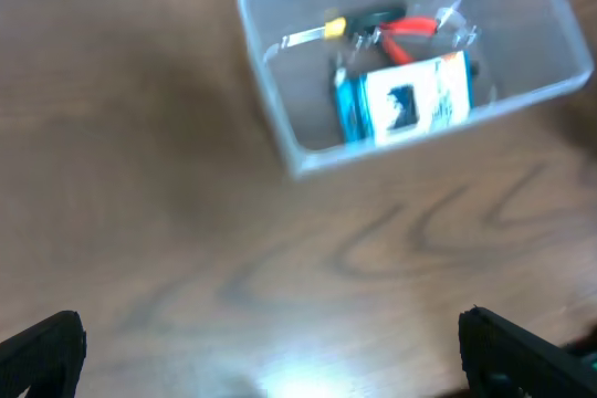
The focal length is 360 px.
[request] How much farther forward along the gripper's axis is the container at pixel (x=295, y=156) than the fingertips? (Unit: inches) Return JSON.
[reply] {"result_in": 8.6}
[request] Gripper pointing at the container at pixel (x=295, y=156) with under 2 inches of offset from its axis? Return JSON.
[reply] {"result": true}
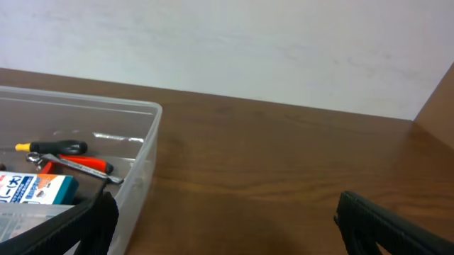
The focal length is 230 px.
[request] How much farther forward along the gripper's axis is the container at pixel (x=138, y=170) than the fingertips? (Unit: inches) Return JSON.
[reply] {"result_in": 4.3}
